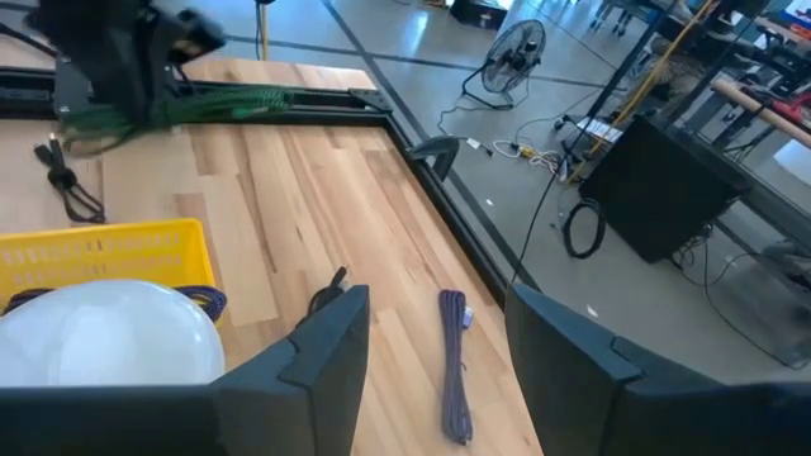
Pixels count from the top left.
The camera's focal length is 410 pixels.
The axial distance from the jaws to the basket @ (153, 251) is 24cm.
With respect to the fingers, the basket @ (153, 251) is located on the left.
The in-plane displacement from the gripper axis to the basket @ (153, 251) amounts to 23cm left and 9cm down.
